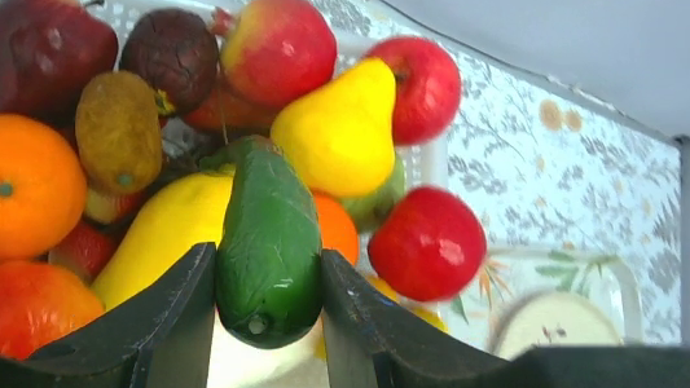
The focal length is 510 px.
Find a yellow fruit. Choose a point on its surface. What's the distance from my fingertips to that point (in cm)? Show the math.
Where the fingertips would meet: at (267, 258), depth ≈ 14.9 cm
Yellow fruit: at (332, 133), depth ≈ 28.5 cm
Ahead = object depth - fingertip depth = 28.5 - 14.9 = 13.6 cm
Right of the fingertips ≈ 3.5 cm
Down from the fingertips ≈ -5.4 cm
Distance = √(ahead² + right² + down²) = √(13.6² + 3.5² + (-5.4)²) = 15.0 cm
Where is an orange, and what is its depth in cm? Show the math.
Pixel: (4, 189)
Edges: (5, 114), (5, 259)
Size in the image = 259 - 114 = 145 px
Actual size ≈ 7.2 cm
Depth = focal length × actual size / size in the image = 510 × 7.2 / 145 = 25.3 cm
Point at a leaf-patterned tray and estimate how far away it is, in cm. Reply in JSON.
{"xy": [517, 273], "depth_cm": 54.5}
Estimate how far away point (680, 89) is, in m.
0.617
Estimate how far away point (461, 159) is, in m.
0.546
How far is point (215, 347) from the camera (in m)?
0.261
